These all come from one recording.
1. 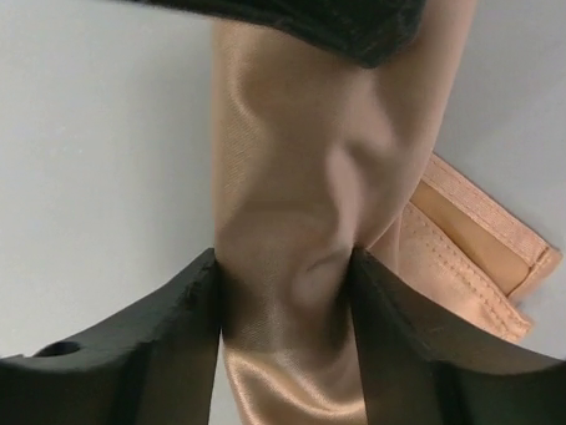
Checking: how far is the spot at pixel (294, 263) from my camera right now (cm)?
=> around 12.3 cm
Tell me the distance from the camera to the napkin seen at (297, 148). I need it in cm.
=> around 11.3 cm
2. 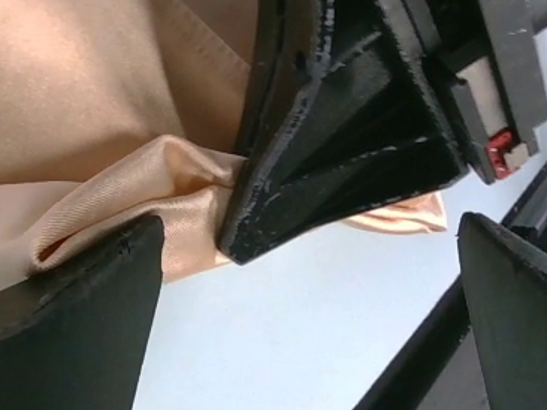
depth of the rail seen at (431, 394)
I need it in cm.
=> around 34.1 cm
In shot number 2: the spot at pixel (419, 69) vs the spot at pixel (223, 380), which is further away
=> the spot at pixel (223, 380)
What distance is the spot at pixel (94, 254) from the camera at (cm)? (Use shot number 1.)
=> around 15.3 cm
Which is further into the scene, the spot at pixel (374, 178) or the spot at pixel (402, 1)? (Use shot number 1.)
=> the spot at pixel (374, 178)
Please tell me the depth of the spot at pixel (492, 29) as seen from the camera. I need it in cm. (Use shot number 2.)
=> around 12.3 cm
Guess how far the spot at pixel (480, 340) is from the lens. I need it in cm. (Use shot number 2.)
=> around 13.1 cm
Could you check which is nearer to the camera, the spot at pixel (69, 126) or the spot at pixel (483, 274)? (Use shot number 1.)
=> the spot at pixel (69, 126)
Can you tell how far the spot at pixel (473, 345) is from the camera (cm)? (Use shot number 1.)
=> around 7.6 cm
